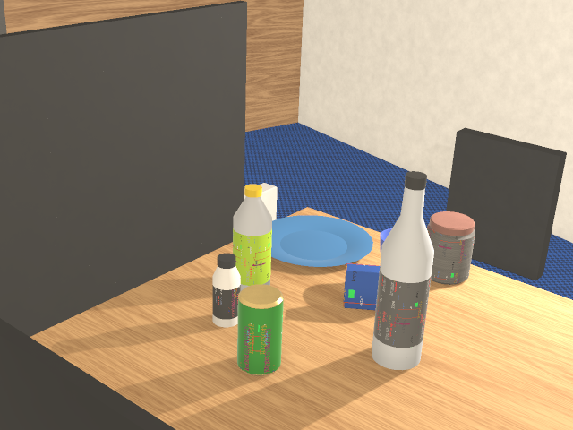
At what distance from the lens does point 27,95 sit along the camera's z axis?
1.319 meters

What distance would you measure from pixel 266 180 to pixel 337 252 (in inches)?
113.54

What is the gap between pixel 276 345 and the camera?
113.1 cm

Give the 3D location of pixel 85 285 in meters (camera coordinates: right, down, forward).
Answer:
(-0.401, 0.140, 1.546)

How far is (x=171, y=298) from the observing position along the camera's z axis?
133.9cm

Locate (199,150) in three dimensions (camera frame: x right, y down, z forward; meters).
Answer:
(-0.191, -0.142, 1.693)

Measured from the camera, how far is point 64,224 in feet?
4.795

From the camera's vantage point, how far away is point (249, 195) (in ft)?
4.308

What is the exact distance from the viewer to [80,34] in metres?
1.367

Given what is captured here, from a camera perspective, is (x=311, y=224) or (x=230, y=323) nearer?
(x=230, y=323)

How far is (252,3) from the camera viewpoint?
4.855 meters

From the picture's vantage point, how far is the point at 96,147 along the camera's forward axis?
1468 mm

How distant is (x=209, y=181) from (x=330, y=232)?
0.325 metres

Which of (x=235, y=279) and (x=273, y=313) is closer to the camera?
(x=273, y=313)

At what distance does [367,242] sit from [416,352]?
402 mm

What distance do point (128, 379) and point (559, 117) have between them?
3066 millimetres

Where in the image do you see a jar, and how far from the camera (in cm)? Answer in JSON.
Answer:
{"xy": [451, 246], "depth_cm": 138.5}

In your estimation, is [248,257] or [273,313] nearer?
[273,313]
